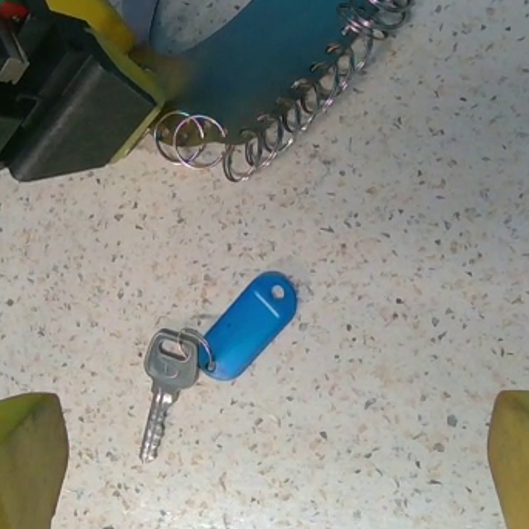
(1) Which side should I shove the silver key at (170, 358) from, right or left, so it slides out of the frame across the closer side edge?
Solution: right
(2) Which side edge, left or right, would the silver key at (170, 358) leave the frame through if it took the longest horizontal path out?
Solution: right
